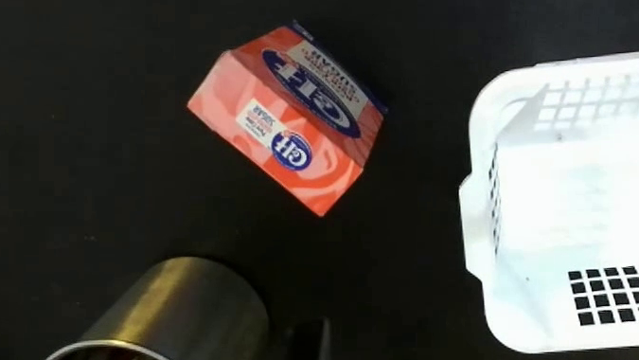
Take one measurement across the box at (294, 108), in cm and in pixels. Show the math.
Actual size ~ 9.6 cm
Edges: (224, 52), (364, 165)
Size in the image = sqrt((364 - 224)**2 + (165 - 52)**2) = 180 px
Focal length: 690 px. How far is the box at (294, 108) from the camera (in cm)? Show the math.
Distance = focal length * actual size / size in the image = 690 * 9.6 / 180 = 36.8 cm
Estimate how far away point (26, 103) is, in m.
0.565
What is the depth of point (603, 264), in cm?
56.6
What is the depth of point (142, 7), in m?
0.522
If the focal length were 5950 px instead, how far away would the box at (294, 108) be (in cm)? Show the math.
Distance = focal length * actual size / size in the image = 5950 * 9.6 / 180 = 317.3 cm
